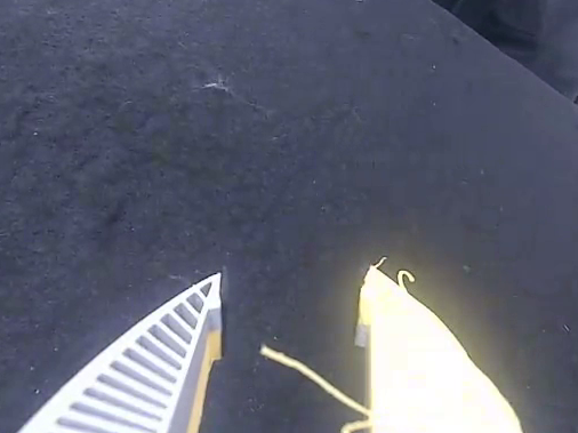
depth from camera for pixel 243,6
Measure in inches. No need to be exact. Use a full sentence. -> The camera sees pixel 243,6 at a depth of 13 inches.
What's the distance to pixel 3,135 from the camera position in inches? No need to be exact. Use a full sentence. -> Looking through the camera, pixel 3,135 is about 9 inches away.
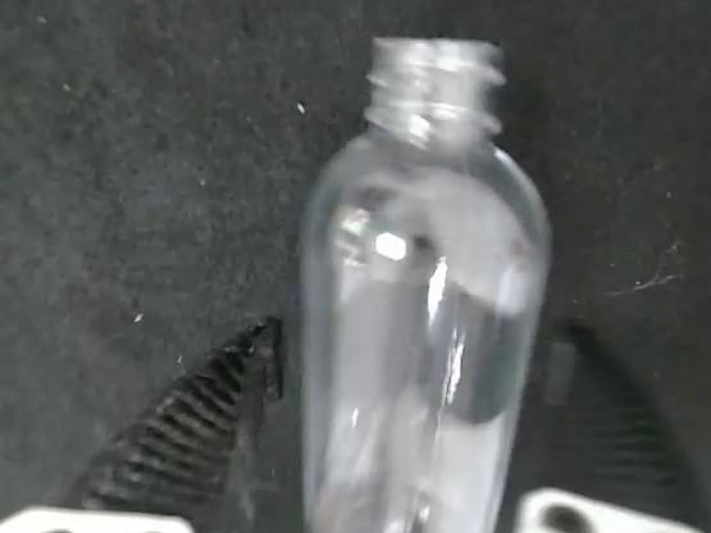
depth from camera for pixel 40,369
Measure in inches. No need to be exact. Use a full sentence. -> The camera sees pixel 40,369 at a depth of 6 inches.
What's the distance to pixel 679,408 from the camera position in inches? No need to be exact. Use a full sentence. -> Looking through the camera, pixel 679,408 is about 6 inches away.
